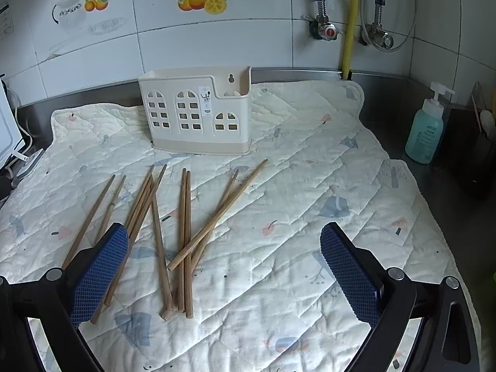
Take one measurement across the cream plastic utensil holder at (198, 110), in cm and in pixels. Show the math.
Physical size ~ 15.7 cm
Opposite edges: (194, 68), (196, 153)
Size in the image = sqrt((196 - 194)**2 + (153 - 68)**2) = 85 px
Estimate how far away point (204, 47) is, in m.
0.46
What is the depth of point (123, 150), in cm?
46.1
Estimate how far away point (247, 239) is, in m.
0.27
